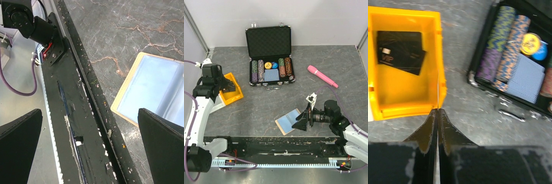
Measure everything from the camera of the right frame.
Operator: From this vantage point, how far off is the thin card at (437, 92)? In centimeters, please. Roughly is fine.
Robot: 29 centimeters, roughly.
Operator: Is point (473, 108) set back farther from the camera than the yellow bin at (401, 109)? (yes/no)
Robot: yes
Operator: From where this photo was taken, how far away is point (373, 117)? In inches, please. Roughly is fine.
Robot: It's roughly 10 inches from the lens.
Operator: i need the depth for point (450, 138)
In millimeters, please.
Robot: I'd say 82 millimeters.
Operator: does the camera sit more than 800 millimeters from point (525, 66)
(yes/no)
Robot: no
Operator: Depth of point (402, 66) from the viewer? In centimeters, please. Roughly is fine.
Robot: I'd say 32 centimeters.
